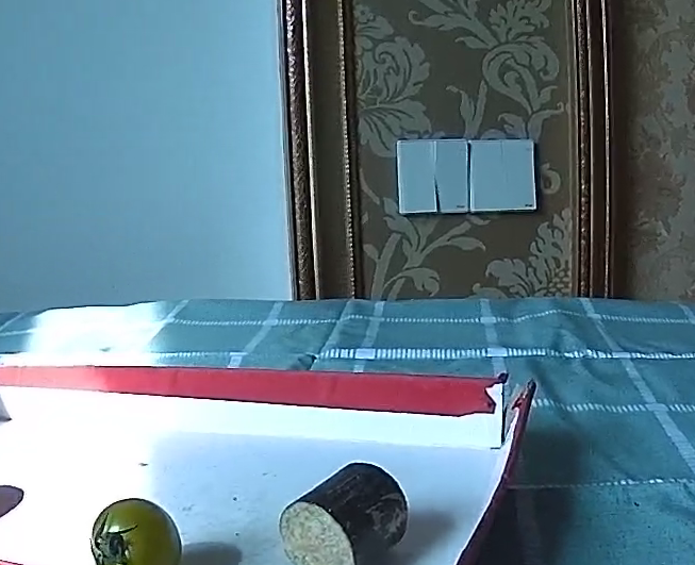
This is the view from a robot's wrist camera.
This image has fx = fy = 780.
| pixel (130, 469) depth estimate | 36.9 cm |
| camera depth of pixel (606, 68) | 96.4 cm |
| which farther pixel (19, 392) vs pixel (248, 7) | pixel (248, 7) |
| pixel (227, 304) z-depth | 71.6 cm |
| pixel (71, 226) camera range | 95.6 cm |
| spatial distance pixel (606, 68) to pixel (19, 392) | 81.1 cm |
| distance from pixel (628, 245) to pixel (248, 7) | 59.1 cm |
